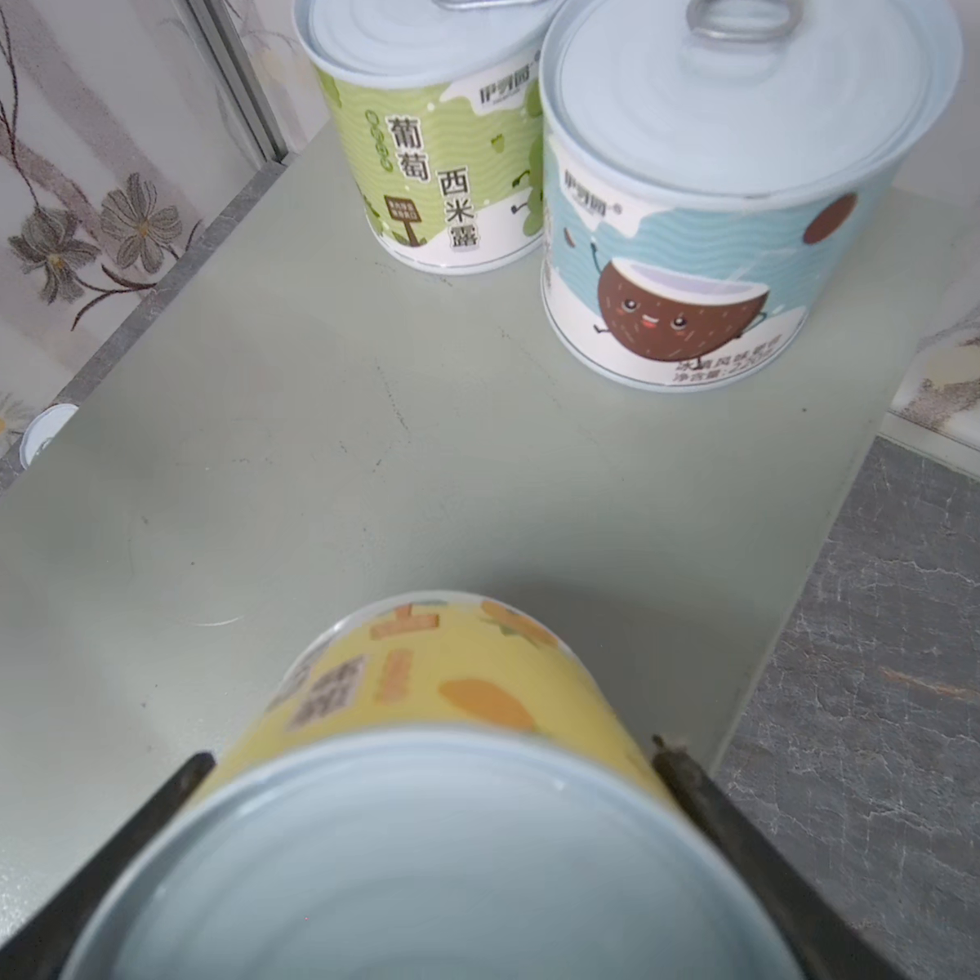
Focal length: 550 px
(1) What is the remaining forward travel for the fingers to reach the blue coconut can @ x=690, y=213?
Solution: ~1.9 inches.
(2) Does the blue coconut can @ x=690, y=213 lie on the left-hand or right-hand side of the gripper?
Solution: Right.
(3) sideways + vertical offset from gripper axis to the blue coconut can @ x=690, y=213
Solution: Right by 1.9 inches, up by 3.2 inches.
